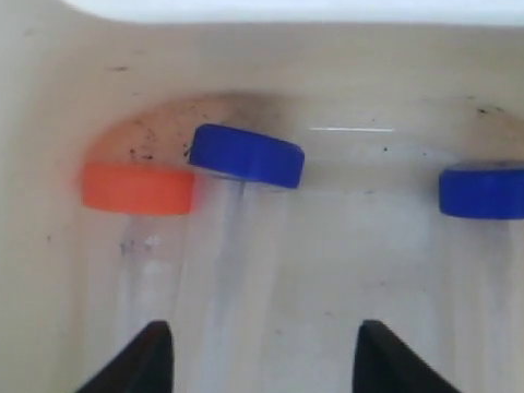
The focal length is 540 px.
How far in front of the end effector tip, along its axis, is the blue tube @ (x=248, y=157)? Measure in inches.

About 1.9 inches

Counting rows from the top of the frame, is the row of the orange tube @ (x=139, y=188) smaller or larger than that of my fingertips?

Smaller

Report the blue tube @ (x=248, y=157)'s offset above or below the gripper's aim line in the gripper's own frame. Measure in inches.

Up: 1.3 inches

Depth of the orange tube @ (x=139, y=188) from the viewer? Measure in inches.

About 6.2 inches

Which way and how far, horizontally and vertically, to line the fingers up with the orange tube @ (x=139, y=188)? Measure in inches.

Left: 1.5 inches and up: 1.0 inches

